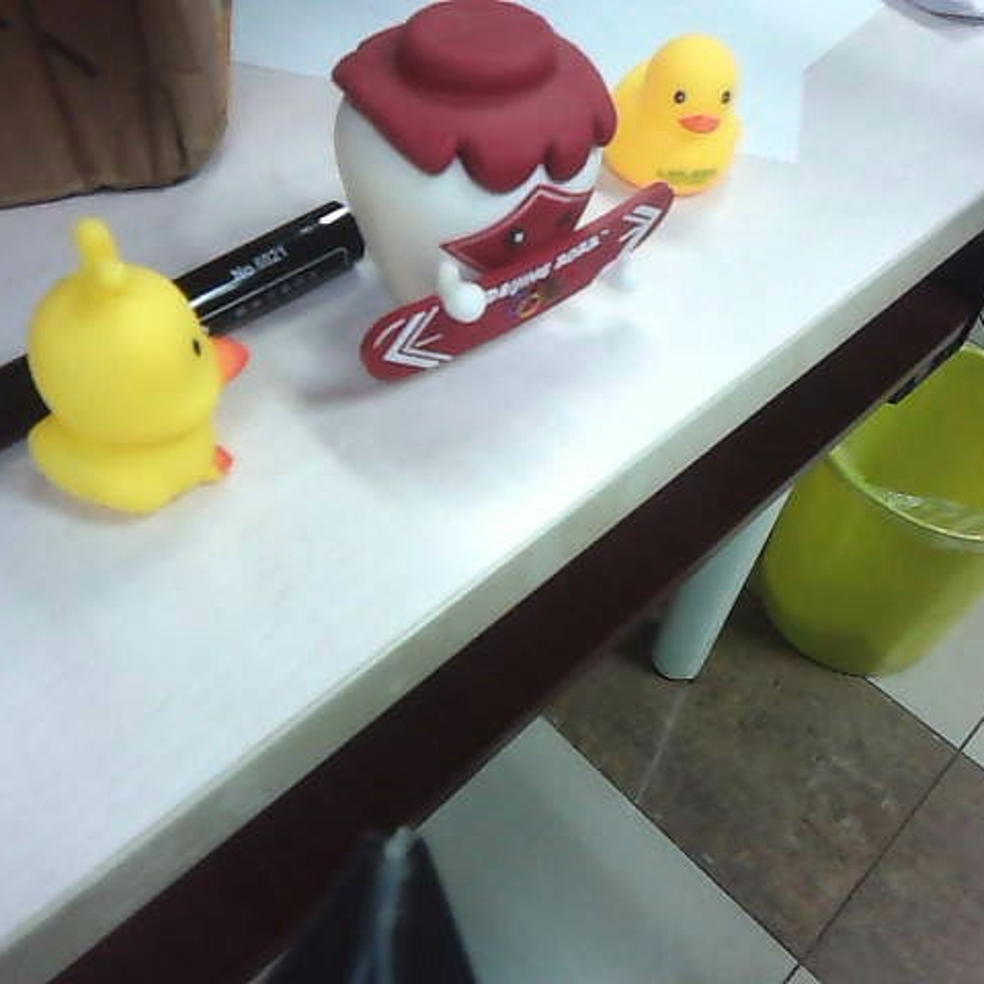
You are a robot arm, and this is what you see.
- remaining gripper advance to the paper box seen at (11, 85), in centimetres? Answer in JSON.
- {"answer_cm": 20.5}
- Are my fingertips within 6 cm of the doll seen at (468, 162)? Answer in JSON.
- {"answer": false}
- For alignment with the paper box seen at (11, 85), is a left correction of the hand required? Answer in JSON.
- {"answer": true}
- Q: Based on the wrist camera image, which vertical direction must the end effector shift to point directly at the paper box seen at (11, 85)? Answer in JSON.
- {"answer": "up"}
